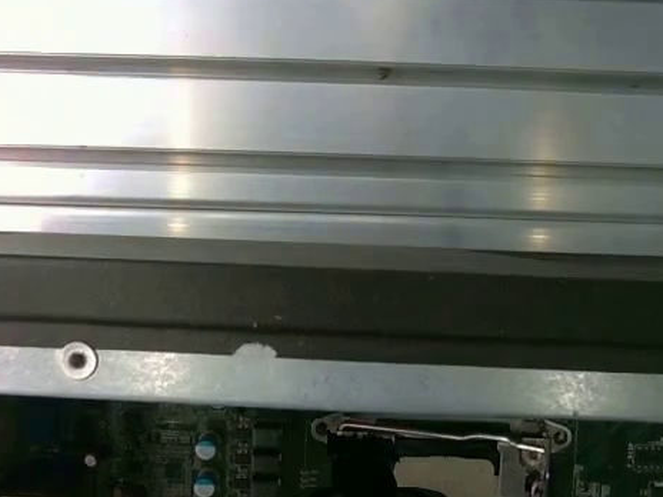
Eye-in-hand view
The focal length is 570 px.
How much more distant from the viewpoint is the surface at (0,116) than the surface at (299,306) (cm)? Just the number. 17.8
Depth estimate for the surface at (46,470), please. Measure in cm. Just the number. 21.4
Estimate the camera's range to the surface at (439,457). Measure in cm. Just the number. 22.1
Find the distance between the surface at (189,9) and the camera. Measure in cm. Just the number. 24.8
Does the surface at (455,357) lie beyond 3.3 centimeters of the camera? yes
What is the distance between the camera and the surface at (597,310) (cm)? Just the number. 7.4
